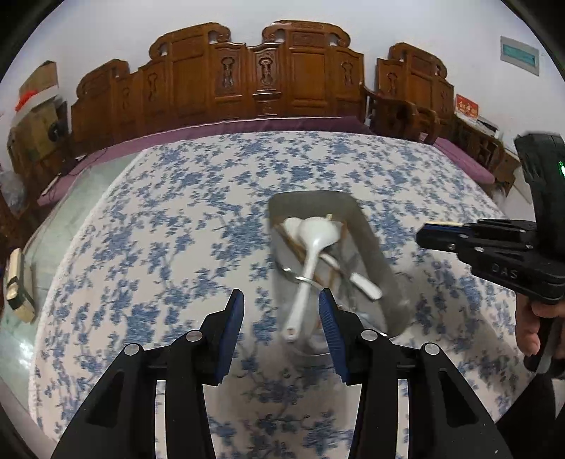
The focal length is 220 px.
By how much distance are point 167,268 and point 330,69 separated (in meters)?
1.33

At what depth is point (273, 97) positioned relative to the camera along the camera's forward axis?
1.05m

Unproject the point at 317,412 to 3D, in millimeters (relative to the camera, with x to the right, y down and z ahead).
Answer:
(33, 160, 153)

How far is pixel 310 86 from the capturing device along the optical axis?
102.6 centimetres

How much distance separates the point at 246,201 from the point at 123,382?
334mm

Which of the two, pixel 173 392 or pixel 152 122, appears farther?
pixel 152 122

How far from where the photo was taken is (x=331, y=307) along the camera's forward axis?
0.316 ft

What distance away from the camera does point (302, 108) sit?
3.593ft

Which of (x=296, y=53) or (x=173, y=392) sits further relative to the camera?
(x=296, y=53)

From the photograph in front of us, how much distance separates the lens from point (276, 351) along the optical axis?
19.9 cm

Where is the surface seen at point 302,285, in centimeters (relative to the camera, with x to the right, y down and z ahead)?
(2.2, 5.0, 23.7)

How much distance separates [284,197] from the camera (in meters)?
0.29

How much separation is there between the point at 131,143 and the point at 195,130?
457 millimetres

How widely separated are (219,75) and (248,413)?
140.3 centimetres

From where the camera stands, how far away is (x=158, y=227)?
1.046 ft

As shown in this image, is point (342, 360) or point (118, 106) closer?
point (342, 360)

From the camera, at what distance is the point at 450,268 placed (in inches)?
10.41

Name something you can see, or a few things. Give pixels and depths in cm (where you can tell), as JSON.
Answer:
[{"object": "small cream box", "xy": [16, 282]}, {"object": "grey metal tray", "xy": [366, 248], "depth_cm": 26.5}, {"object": "blue-flowered tablecloth", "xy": [159, 247], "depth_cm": 28.9}]
